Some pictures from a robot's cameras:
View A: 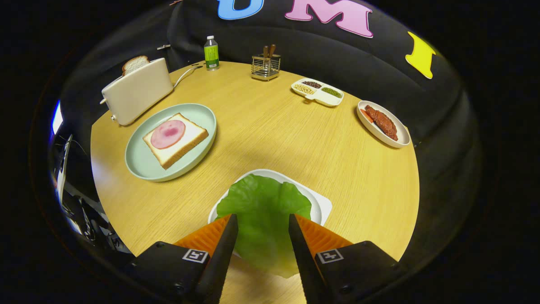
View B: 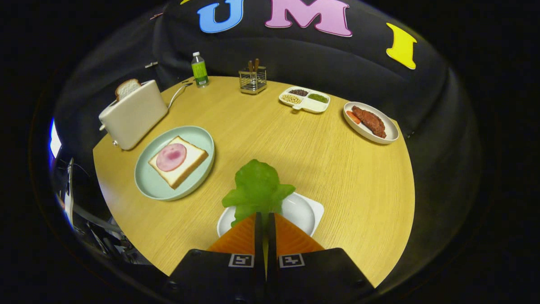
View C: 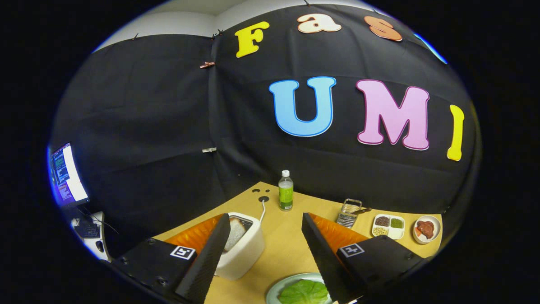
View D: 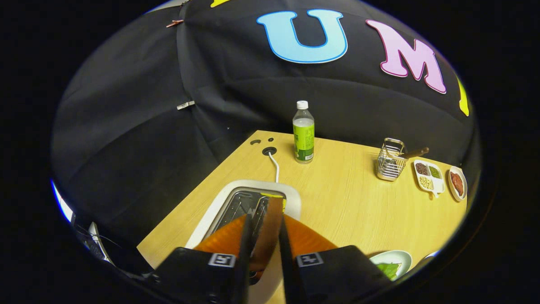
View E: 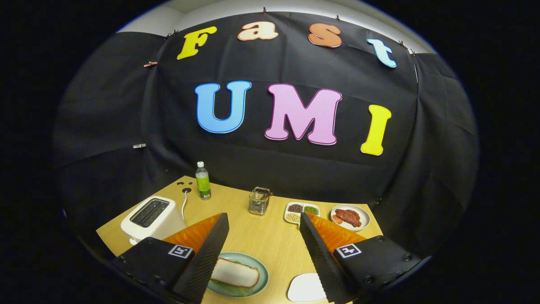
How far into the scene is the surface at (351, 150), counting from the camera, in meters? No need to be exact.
0.66 m
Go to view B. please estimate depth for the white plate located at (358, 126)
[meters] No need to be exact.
0.34 m
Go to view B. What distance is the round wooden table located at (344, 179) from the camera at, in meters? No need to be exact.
0.26 m
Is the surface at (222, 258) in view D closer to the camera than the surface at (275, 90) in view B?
yep
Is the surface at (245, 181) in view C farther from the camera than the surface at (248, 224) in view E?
yep
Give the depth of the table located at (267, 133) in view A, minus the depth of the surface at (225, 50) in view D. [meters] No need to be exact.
-0.19 m
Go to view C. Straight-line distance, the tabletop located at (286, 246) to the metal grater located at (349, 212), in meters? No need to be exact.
0.27 m
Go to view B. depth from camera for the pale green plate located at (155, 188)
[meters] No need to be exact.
0.22 m
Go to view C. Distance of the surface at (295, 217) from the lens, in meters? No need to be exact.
0.55 m
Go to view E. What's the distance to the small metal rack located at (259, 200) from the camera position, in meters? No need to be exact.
0.57 m
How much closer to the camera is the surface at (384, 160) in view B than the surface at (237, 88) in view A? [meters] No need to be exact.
0.12 m
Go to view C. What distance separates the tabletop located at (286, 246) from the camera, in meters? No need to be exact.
0.39 m
